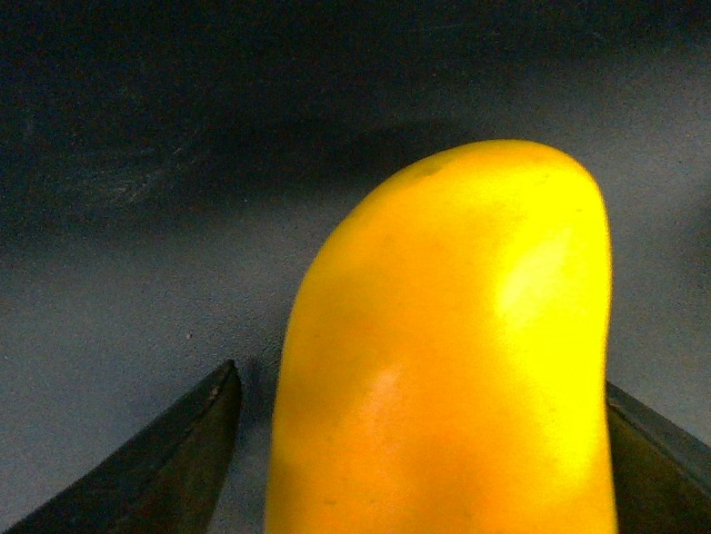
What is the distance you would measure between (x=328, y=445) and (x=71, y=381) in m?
0.075

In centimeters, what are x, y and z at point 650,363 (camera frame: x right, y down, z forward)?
(7.5, 2.3, 11.1)

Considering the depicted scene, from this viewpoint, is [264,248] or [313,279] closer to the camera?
[313,279]

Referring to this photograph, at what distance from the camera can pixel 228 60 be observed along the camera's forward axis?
0.367 feet

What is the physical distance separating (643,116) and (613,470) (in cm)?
8.5

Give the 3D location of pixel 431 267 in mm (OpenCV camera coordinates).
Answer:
(12, -1, 68)

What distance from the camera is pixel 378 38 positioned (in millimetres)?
112

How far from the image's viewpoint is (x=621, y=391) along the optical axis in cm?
8.4

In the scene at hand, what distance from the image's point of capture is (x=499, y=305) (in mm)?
67

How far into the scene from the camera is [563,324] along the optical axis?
0.226 ft

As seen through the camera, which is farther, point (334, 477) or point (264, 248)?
point (264, 248)

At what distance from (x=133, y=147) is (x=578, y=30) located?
4.63 inches

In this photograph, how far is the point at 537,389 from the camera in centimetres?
6.7

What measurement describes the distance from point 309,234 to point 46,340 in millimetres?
70

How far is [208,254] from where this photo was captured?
0.109 meters

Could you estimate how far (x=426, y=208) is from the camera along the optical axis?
2.76 inches

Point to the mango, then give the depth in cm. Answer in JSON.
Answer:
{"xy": [444, 356], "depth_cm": 6.7}

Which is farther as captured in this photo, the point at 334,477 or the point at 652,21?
the point at 652,21
